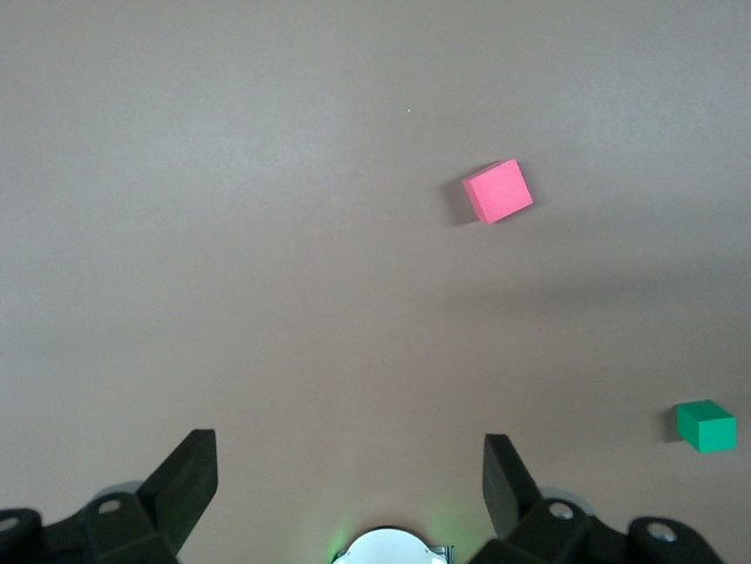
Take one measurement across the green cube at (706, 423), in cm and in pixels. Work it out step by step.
Physical span ~ 7.1 cm
Edge pixels: (706, 401), (706, 451)
Apparent span = 451 - 401 = 50 px
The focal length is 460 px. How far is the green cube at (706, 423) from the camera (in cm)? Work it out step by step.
Distance from the camera = focal length * physical span / apparent span = 460 * 7.1 / 50 = 65.3 cm
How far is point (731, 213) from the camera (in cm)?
60.0
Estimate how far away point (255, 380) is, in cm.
67.8
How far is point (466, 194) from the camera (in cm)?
60.6
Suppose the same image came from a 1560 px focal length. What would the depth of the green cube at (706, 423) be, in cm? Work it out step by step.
Distance from the camera = focal length * physical span / apparent span = 1560 * 7.1 / 50 = 221.5 cm
